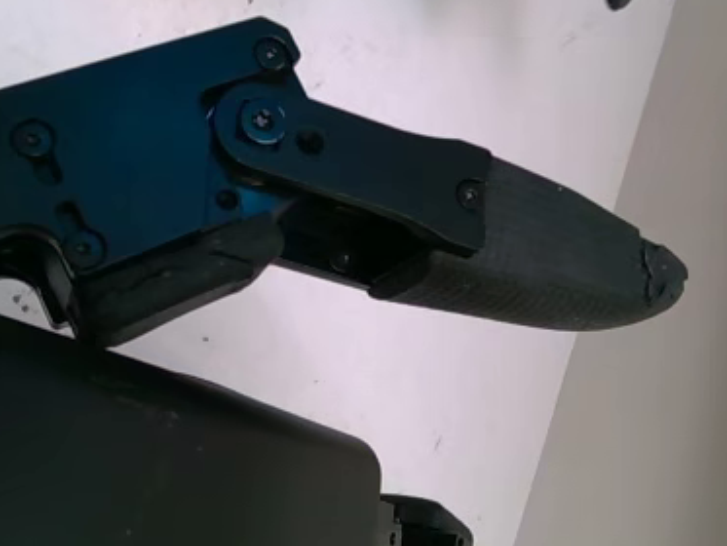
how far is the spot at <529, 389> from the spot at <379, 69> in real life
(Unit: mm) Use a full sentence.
The real-world distance between the spot at <379, 69> and the spot at <529, 389> is approximately 338 mm.

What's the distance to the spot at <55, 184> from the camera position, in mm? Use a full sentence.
From the lens, the spot at <55, 184> is about 78 mm away.

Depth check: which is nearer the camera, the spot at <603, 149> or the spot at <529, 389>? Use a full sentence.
In the depth comparison of the spot at <603, 149> and the spot at <529, 389>, the closer one is the spot at <529, 389>.

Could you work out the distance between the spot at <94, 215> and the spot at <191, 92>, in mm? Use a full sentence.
The 3D distance between the spot at <94, 215> and the spot at <191, 92> comes to 19 mm.

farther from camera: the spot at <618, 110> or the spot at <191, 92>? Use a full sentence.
Of the two, the spot at <618, 110> and the spot at <191, 92>, the farther is the spot at <618, 110>.

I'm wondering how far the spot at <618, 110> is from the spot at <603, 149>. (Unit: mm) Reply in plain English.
Straight-line distance, the spot at <603, 149> to the spot at <618, 110>: 58 mm.

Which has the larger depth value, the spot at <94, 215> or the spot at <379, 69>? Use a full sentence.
Of the spot at <94, 215> and the spot at <379, 69>, the one farther from the camera is the spot at <379, 69>.

